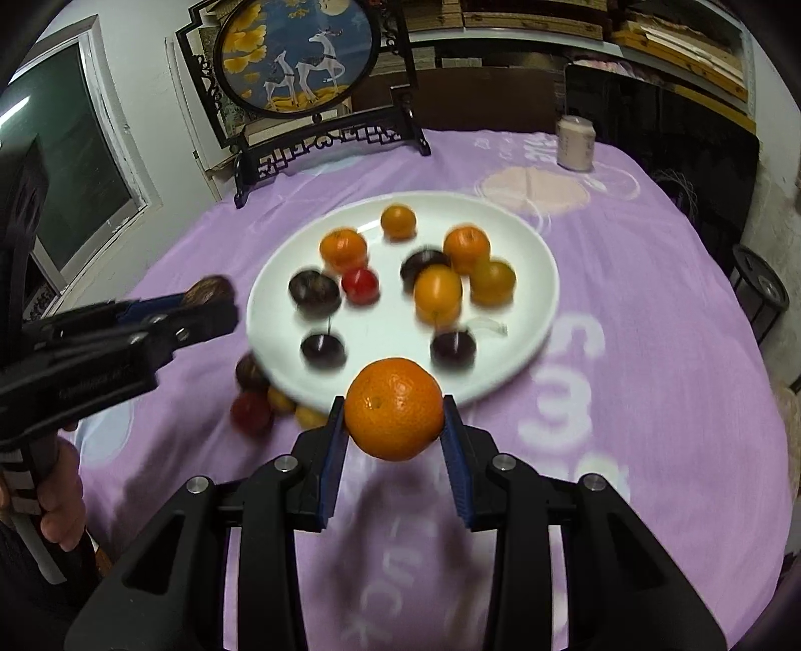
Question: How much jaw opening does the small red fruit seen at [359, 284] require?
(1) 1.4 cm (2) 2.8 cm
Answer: 2

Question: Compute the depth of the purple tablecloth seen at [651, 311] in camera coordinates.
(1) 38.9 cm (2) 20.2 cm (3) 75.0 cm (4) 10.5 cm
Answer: 2

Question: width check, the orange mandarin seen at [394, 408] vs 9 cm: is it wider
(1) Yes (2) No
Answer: 2

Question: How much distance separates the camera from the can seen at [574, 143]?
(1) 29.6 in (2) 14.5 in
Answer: 2

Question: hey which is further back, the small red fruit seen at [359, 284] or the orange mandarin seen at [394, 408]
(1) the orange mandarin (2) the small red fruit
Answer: 2

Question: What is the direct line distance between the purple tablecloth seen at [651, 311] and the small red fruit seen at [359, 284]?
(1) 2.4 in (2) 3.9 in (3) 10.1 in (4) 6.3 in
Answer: 3

